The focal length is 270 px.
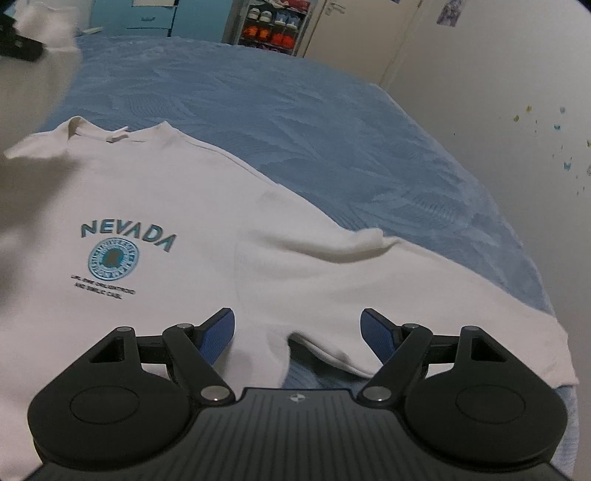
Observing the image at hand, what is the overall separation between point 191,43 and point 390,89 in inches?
74.07

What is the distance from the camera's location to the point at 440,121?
1.516m

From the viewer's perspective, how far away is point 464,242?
335mm

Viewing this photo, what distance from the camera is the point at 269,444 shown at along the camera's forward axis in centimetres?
4.3

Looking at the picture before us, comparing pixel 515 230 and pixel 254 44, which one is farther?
pixel 254 44

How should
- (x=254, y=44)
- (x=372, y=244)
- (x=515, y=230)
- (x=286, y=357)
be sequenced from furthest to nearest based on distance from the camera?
(x=254, y=44)
(x=515, y=230)
(x=372, y=244)
(x=286, y=357)

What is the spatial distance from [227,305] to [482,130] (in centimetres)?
163.5

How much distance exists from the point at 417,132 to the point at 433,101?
135.6 cm

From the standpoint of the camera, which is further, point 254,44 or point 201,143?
point 254,44

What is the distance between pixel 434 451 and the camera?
38 millimetres

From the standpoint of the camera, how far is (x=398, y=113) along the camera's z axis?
679 millimetres

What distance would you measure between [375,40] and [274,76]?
193.7 centimetres

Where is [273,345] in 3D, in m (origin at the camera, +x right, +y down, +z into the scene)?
(-0.015, 0.057, 0.162)

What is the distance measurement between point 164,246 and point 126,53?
800 millimetres

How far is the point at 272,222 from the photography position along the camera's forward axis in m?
0.252

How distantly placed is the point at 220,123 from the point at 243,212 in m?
0.206

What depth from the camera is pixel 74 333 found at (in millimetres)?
134

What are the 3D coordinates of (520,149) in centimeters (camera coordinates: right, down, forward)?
(109.3, -49.7, 97.2)

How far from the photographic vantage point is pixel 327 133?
0.445m

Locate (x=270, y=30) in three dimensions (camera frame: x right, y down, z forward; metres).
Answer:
(-0.214, -1.680, 1.633)

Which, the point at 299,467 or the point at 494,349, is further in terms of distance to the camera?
the point at 494,349

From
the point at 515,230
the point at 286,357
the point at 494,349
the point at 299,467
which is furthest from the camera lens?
the point at 515,230

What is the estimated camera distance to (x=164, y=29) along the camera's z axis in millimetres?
1240
